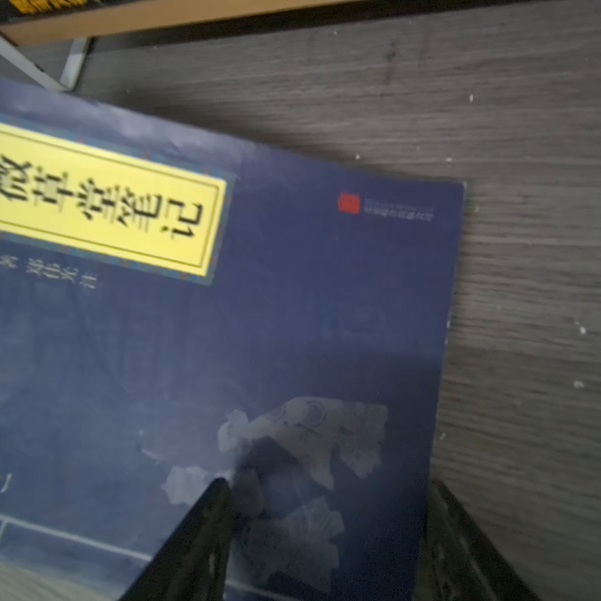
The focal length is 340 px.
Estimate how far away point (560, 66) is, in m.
0.114
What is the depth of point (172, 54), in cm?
17.0
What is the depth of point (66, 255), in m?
0.108
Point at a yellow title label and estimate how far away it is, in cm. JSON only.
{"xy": [8, 178], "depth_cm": 10.9}
